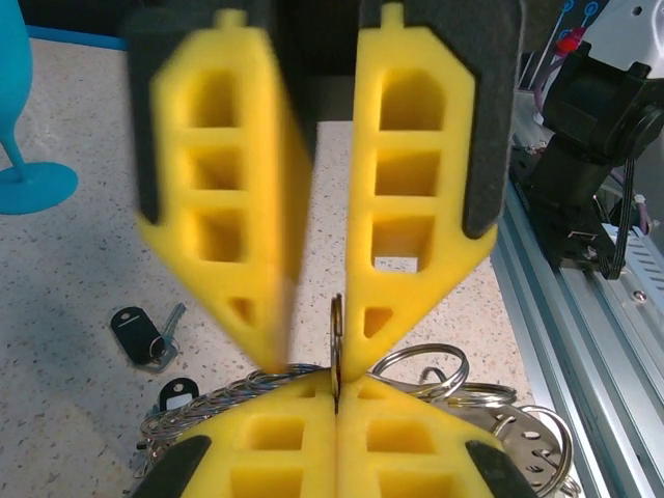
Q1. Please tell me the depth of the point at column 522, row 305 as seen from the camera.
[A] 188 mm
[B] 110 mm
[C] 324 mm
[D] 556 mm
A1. C

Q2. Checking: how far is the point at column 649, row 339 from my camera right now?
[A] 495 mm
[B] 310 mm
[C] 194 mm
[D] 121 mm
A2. B

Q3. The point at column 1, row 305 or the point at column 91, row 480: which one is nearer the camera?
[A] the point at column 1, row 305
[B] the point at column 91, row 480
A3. B

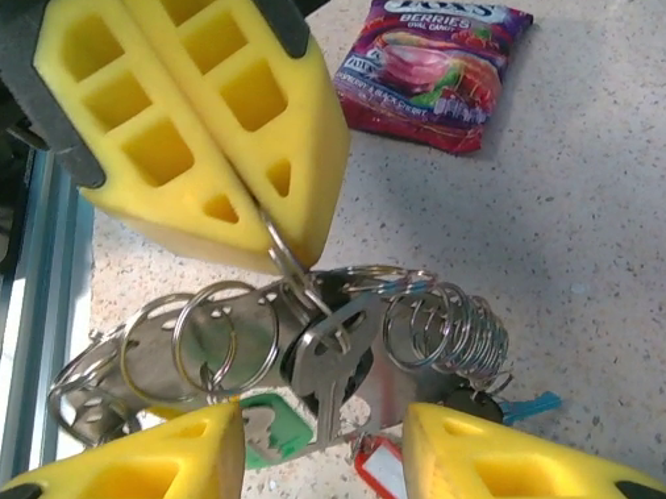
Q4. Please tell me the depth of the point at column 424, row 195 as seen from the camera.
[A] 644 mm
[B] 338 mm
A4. B

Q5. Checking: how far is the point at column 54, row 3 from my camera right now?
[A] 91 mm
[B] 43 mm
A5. A

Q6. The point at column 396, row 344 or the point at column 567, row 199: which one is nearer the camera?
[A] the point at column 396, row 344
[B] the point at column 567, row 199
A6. A

